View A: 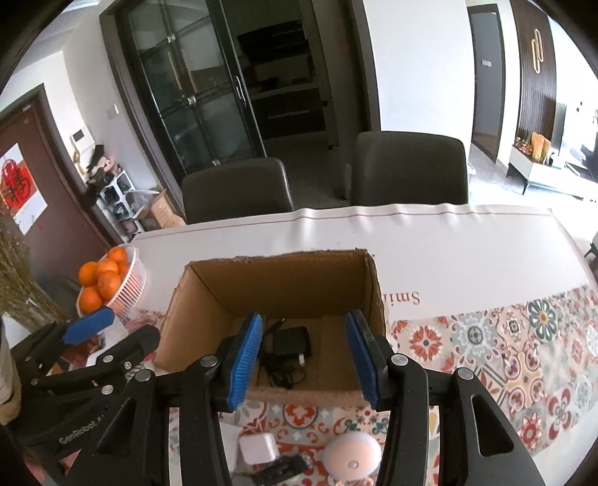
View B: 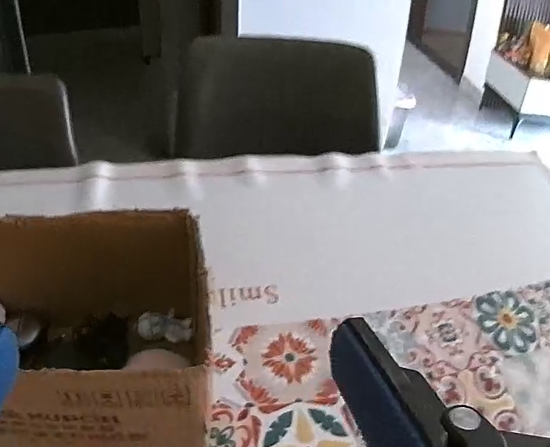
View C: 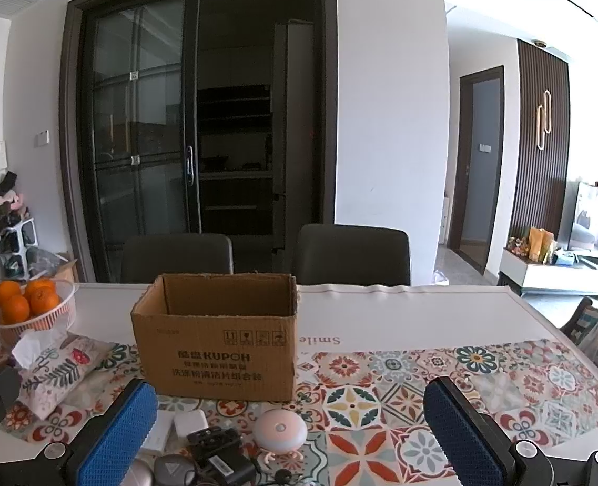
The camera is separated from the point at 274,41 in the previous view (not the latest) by 77.8 centimetres.
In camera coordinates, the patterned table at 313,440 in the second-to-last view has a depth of 36.7 centimetres.
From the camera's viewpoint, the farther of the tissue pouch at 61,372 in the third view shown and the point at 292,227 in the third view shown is the point at 292,227 in the third view shown.
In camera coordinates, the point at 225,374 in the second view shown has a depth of 40.9 centimetres.
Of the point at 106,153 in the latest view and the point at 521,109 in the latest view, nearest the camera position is the point at 106,153 in the latest view.
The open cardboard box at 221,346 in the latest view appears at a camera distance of 40.3 centimetres.
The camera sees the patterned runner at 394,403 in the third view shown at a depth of 43.5 centimetres.
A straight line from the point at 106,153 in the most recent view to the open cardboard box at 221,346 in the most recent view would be 170.0 centimetres long.
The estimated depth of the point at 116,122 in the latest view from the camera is 154.6 centimetres.
